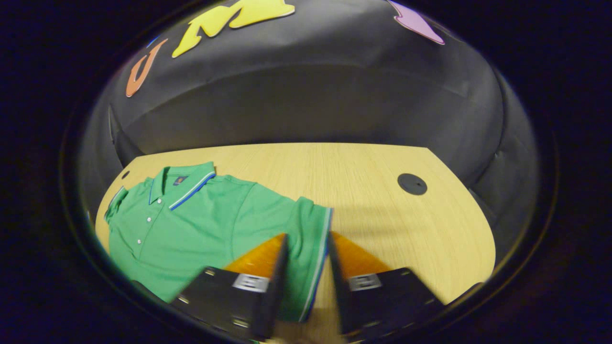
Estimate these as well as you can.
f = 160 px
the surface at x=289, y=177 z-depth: 22.5 cm
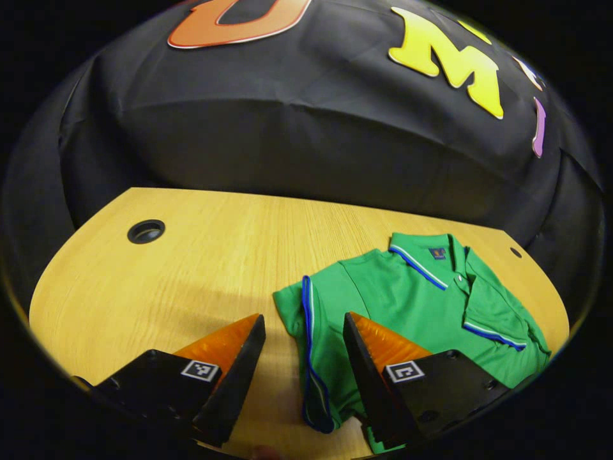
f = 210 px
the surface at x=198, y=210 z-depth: 25.1 cm
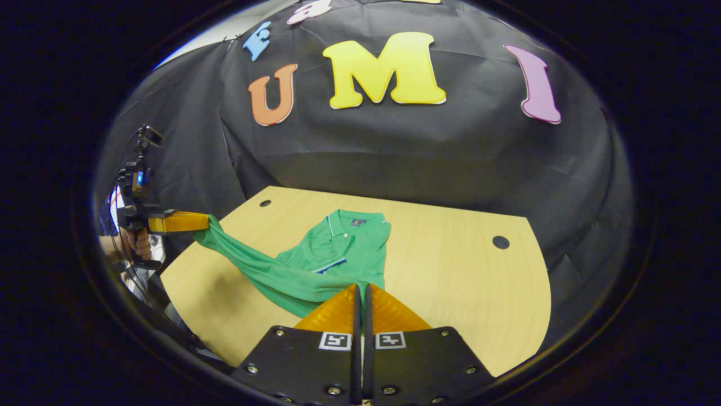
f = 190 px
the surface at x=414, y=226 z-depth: 44.6 cm
